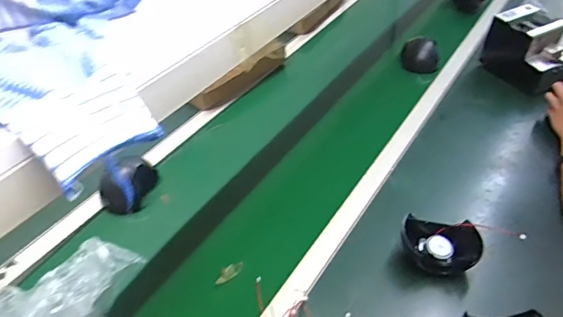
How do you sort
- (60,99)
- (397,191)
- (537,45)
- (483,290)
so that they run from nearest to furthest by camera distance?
(60,99) → (483,290) → (397,191) → (537,45)

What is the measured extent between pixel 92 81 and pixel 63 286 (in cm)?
56.9

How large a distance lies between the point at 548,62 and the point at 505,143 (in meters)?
0.245

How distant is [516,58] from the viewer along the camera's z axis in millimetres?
1149

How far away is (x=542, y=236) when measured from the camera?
81.2 cm

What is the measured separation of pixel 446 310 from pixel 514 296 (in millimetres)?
131

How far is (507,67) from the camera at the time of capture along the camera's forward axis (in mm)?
1170

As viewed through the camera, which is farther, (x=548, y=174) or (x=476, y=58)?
(x=476, y=58)

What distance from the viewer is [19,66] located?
0.322 metres

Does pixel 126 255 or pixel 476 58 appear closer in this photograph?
pixel 126 255

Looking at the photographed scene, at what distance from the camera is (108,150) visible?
0.984 feet

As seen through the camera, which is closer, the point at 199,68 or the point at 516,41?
the point at 199,68

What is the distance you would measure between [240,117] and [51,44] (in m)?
0.988

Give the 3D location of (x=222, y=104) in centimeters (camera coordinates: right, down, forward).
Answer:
(-14.9, -13.7, 116.2)

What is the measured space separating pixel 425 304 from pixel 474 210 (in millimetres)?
271

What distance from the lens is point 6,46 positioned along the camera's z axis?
352 millimetres

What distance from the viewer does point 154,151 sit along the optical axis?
1.041 m

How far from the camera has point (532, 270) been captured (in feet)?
2.512

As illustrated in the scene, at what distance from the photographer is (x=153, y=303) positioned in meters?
0.768

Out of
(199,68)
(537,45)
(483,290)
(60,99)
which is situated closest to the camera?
(60,99)

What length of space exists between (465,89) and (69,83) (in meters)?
1.060

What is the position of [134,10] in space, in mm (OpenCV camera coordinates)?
(-134, -135, 416)

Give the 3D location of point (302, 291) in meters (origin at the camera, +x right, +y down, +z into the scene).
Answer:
(0.035, 0.220, 0.756)
